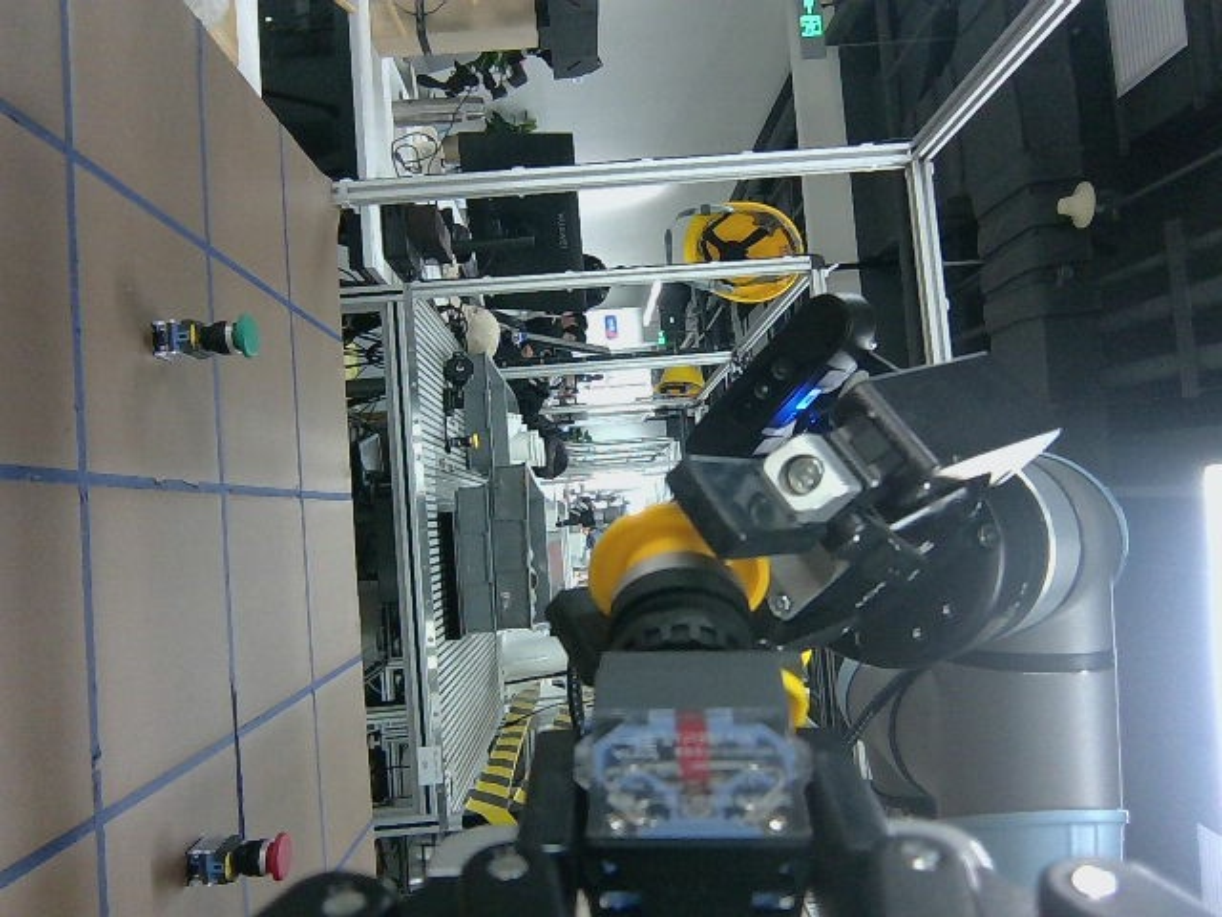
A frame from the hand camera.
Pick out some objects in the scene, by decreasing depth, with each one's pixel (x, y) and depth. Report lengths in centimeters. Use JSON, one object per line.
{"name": "green push button", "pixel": [247, 339], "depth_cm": 77.2}
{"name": "red push button", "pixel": [277, 858], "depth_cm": 76.4}

